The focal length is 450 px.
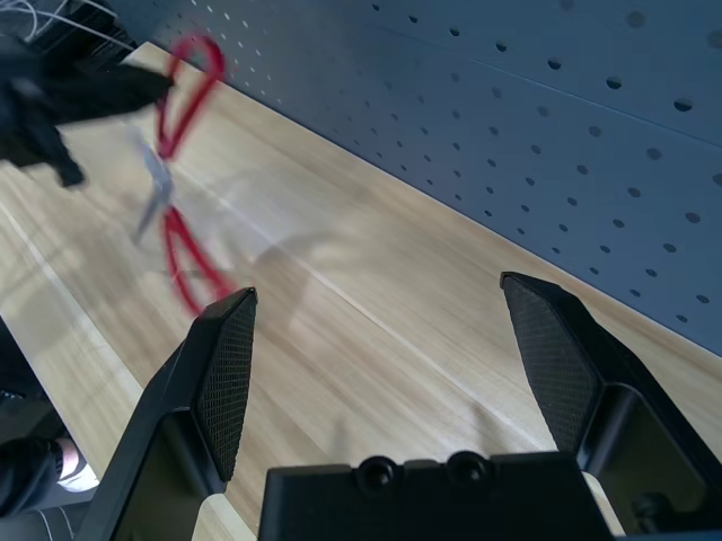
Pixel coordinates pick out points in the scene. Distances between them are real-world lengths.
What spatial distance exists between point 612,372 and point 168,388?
8.4cm

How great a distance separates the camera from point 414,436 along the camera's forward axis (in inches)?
10.81

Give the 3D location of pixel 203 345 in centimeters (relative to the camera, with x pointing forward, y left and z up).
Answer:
(9.6, 3.3, -1.6)

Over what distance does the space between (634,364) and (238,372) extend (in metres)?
0.087

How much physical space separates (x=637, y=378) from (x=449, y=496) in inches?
1.75

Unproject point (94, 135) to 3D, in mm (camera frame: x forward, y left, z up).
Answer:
(480, 286, 146)

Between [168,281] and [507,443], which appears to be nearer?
[507,443]

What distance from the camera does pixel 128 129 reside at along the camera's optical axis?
0.473 m

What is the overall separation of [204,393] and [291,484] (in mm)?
31

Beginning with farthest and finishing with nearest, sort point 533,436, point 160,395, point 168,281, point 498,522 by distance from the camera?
point 168,281, point 533,436, point 160,395, point 498,522

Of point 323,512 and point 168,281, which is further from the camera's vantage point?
point 168,281

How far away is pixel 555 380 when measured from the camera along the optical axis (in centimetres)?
9.8

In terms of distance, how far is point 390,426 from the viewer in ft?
0.919

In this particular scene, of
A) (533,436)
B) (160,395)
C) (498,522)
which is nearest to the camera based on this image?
(498,522)

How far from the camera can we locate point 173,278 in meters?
0.372

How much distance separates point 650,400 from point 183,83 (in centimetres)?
54.2

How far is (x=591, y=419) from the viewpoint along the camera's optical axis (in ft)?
0.274

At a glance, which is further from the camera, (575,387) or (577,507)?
(575,387)

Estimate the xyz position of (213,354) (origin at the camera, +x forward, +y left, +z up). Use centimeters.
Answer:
(9.5, 3.0, -1.8)

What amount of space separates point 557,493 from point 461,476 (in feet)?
0.042

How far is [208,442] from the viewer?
0.287ft

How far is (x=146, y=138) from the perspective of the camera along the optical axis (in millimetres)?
462

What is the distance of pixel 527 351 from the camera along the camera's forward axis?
115 millimetres
